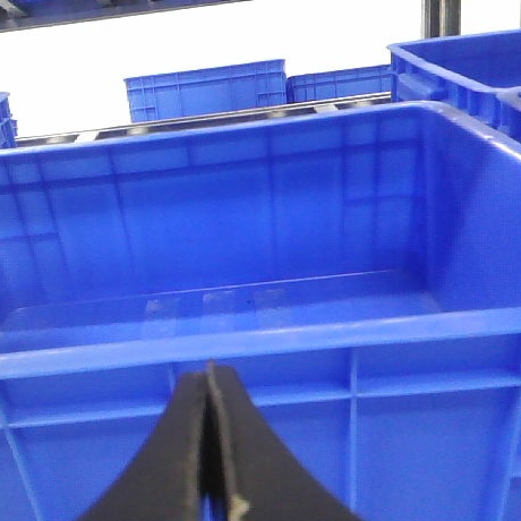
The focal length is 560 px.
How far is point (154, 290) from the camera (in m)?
0.553
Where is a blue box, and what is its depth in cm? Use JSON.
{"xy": [340, 84], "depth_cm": 186.2}
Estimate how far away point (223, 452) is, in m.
0.083
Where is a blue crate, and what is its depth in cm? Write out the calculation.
Location: (257, 84)
Endpoints: (129, 100), (286, 81)
Span in the image = √((286 - 129)² + (100 - 81)²) = 158 px
Actual span ≈ 42.7 cm
Distance = focal length × actual span / span in the image = 560 × 42.7 / 158 = 151.3 cm
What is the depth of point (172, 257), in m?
0.537
